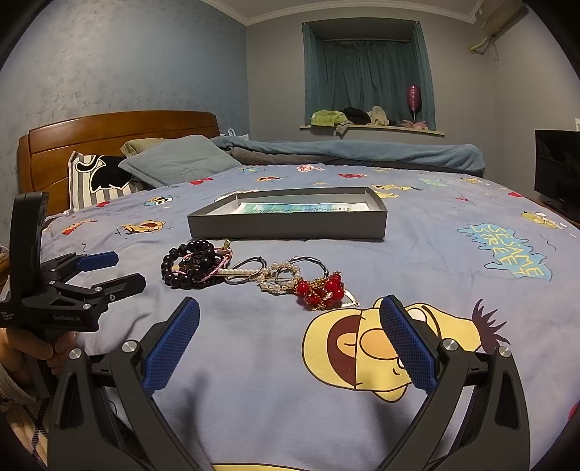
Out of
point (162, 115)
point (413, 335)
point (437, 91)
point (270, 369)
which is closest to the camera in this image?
point (413, 335)

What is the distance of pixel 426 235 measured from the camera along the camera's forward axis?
10.18 inches

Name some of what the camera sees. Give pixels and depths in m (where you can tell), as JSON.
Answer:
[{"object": "red beads", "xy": [319, 290], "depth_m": 0.171}, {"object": "box", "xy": [290, 218], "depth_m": 0.282}, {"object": "pearls", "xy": [279, 278], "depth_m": 0.203}, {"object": "black bracelet", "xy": [189, 266]}]

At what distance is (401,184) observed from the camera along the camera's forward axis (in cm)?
63.3

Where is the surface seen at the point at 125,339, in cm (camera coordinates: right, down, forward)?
(-14.4, 9.1, 14.5)

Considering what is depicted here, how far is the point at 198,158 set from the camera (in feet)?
3.742

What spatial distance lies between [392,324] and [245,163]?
146.1 cm

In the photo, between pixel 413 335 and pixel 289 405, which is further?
pixel 289 405

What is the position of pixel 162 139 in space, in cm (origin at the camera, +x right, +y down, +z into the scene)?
(-79.1, -62.3, 115.9)

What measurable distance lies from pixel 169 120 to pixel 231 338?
173.2 centimetres

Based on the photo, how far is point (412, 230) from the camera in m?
0.277

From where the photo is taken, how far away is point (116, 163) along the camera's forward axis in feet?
2.866

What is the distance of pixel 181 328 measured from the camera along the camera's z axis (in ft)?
0.277

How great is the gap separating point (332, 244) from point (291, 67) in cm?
262.7

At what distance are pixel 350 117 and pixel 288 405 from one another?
2.561m

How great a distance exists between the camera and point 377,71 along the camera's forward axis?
2146mm

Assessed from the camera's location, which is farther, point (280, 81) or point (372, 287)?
point (280, 81)

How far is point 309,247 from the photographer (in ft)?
0.855
